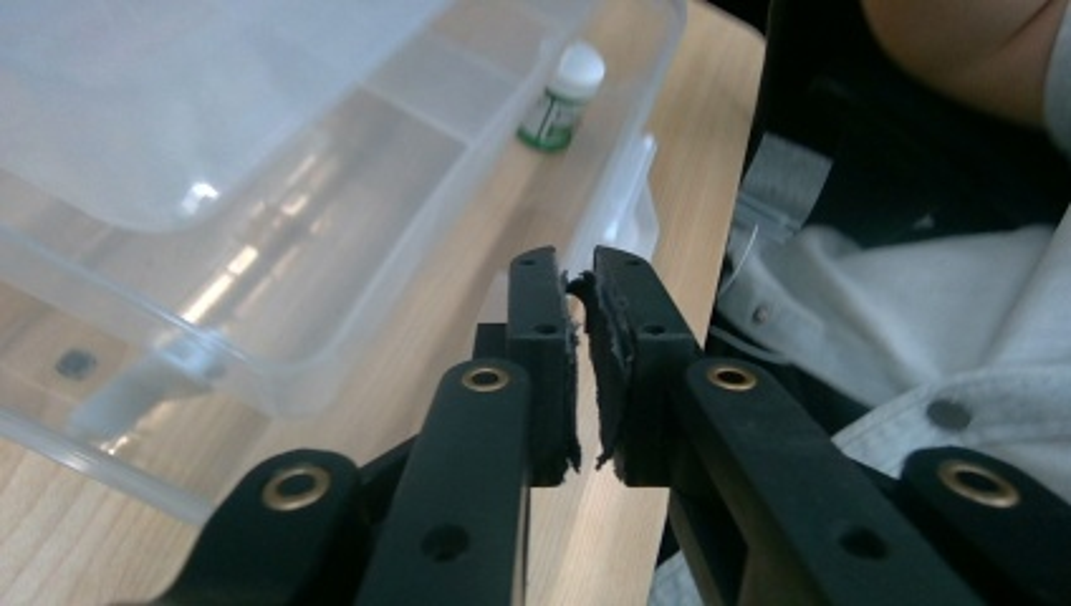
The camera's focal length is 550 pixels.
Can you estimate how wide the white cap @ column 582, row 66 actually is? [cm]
2.4 cm.
